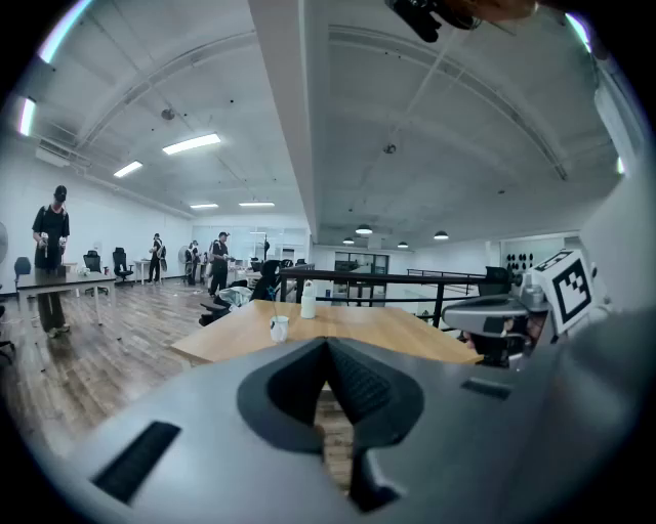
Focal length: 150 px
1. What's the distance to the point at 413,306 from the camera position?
It's roughly 661.0 centimeters from the lens.
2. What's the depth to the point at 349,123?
It's about 220.0 centimeters away.
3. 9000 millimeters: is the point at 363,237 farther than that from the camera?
nope
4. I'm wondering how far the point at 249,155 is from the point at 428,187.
Approximately 509.4 centimeters.
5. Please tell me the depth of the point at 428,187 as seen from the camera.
Roughly 393.8 centimeters from the viewpoint.
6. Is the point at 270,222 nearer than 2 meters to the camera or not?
nope
